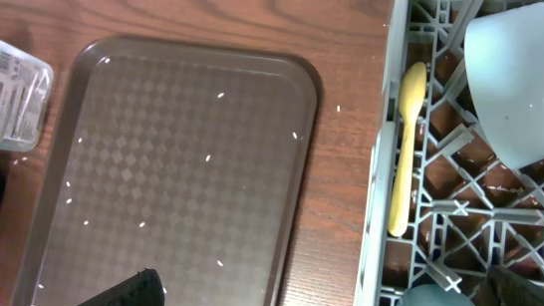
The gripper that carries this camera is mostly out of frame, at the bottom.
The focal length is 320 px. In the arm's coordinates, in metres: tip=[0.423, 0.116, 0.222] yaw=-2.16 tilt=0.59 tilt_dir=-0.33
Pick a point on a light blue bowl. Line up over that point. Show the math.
Light blue bowl: pixel (523, 80)
Spot straight below the gripper: (355, 244)
Offset right in the picture ~ 0.109 m
Offset up in the picture ~ 0.108 m
Picture right, in the arm's axes = (cos(yaw), sin(yaw)) = (cos(-2.16), sin(-2.16)) = (-0.556, -0.831)
Picture up, in the arm's axes = (-sin(yaw), cos(yaw)) = (0.831, -0.556)
Move = offset right * picture right + offset up * picture up = 0.109 * (-0.556, -0.831) + 0.108 * (0.831, -0.556) = (0.029, -0.151) m
Goal = tip + move = (0.423, 0.116) + (0.029, -0.151) = (0.452, -0.035) m
Distance to move = sqrt(0.029**2 + (-0.151)**2) = 0.154 m
Lined up already (within 0.02 m)? 0.154 >= 0.02, so no
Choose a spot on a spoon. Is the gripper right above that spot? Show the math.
Spoon: pixel (408, 150)
Spot straight below the gripper: (355, 244)
Offset right in the picture ~ 0.050 m
Offset up in the picture ~ 0.086 m
Picture right, in the arm's axes = (cos(yaw), sin(yaw)) = (cos(-2.16), sin(-2.16)) = (-0.556, -0.831)
Picture up, in the arm's axes = (-sin(yaw), cos(yaw)) = (0.831, -0.556)
Move = offset right * picture right + offset up * picture up = 0.050 * (-0.556, -0.831) + 0.086 * (0.831, -0.556) = (0.044, -0.089) m
Goal = tip + move = (0.423, 0.116) + (0.044, -0.089) = (0.467, 0.027) m
Distance to move = sqrt(0.044**2 + (-0.089)**2) = 0.099 m
Lined up (within 0.02 m)? 0.099 >= 0.02, so no
